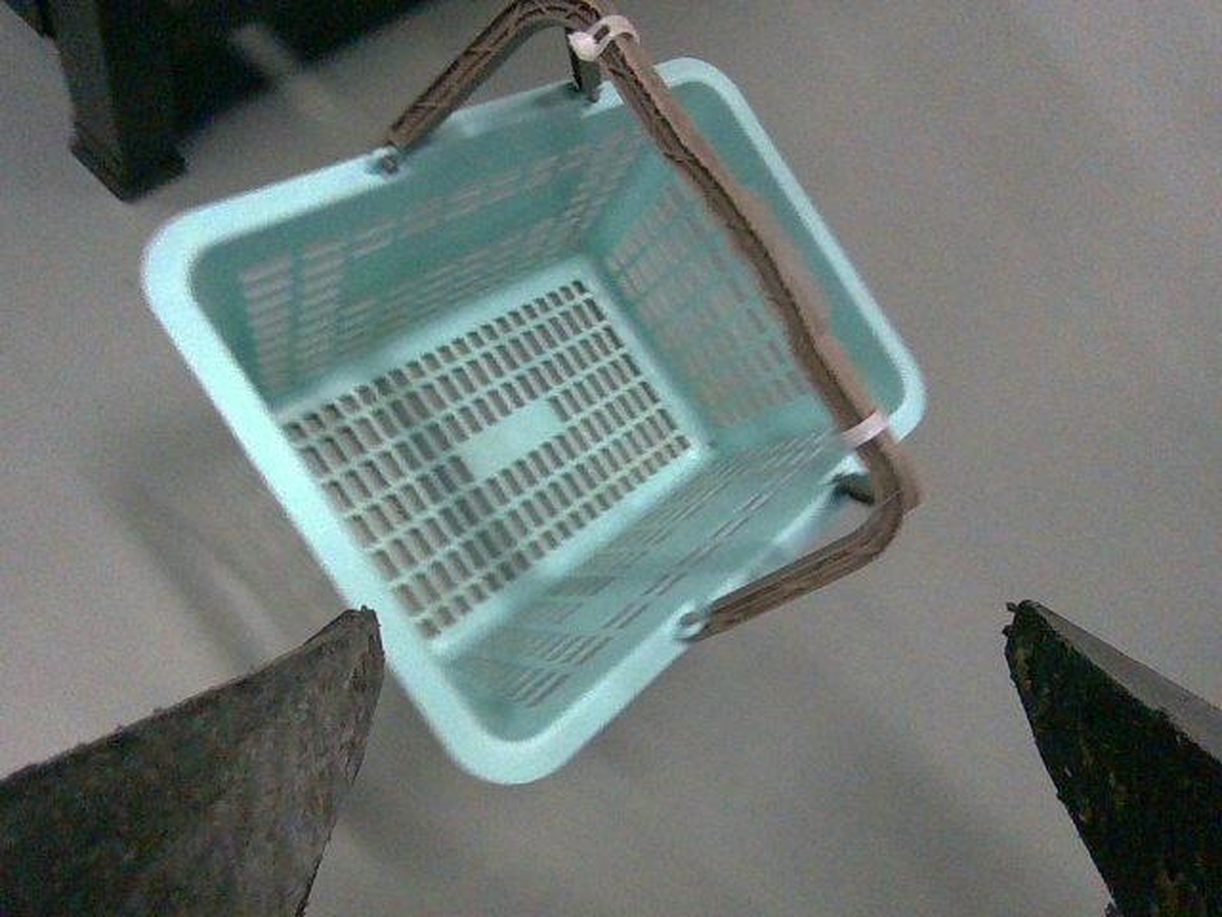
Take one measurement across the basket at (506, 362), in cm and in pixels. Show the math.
Real span: about 27.5 cm
Edges: (395, 124), (726, 627)
Span in pixels = sqrt((726 - 395)^2 + (627 - 124)^2) = 602 px
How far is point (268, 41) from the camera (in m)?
0.504
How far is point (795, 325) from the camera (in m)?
0.300
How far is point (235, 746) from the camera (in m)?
0.073
